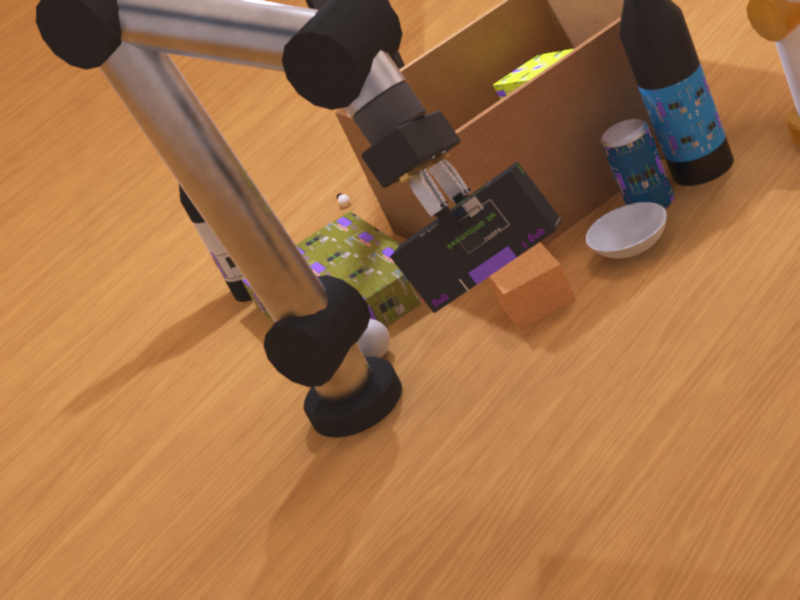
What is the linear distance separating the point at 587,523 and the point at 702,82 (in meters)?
0.711

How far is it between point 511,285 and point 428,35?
46.12 inches

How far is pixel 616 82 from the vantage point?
6.976 ft

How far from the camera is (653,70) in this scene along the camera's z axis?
2.017 meters

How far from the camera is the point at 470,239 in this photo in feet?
5.541

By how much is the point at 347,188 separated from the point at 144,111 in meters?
0.834

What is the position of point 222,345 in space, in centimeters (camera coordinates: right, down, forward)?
(-26.5, 6.8, 228.9)

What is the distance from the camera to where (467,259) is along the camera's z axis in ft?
5.572

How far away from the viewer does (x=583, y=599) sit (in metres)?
1.520

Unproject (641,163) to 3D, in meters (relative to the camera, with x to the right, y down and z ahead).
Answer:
(0.322, -0.182, 2.039)

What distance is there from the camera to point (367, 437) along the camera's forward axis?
192.1 cm

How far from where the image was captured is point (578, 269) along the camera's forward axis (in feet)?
6.715

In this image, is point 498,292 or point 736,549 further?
point 498,292

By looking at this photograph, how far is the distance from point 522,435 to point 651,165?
18.36 inches

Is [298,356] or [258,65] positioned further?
[298,356]

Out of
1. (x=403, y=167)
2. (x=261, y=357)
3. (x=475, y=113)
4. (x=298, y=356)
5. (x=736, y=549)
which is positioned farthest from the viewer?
(x=475, y=113)

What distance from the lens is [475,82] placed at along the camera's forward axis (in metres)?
2.356
